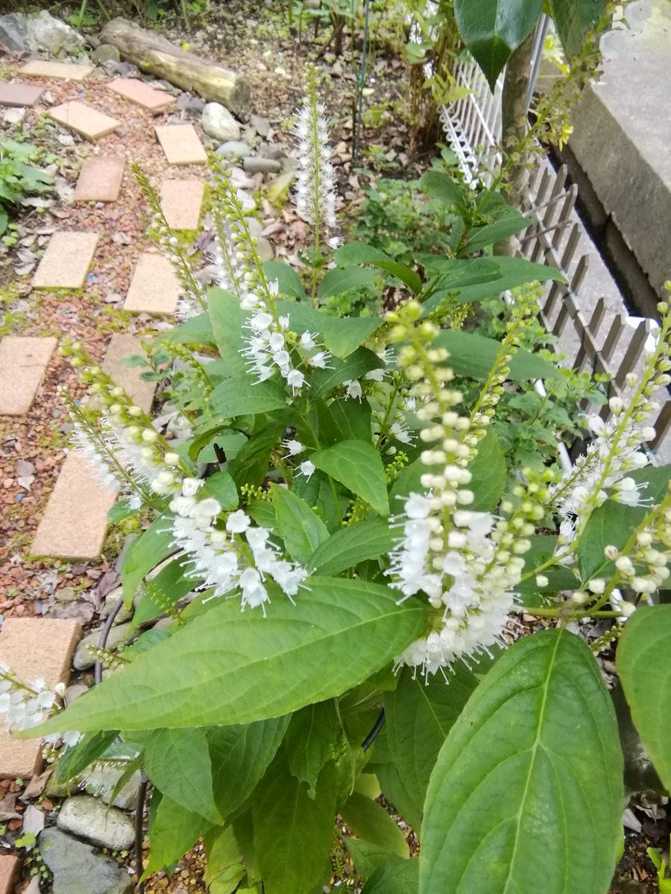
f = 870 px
Input: Judging from the image, how far is the brick stepping stone located at x=74, y=513 from the white flower cluster located at x=314, y=165 in metres?
Output: 0.656
Input: need width of the brick stepping stone located at x=74, y=513
Answer in metres.
Output: 0.087
Input: i need the depth for the brick stepping stone located at x=74, y=513
Answer in metres.
Output: 1.224
